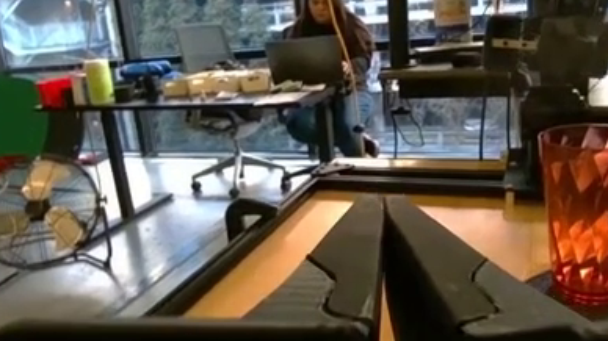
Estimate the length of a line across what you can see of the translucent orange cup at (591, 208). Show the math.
Actual span ≈ 18.0 cm
Opposite edges: (591, 125), (591, 304)
Apparent span = 304 - 125 = 179 px
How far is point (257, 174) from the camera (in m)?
3.26
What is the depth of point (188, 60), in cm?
333.7
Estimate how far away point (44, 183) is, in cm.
229.3
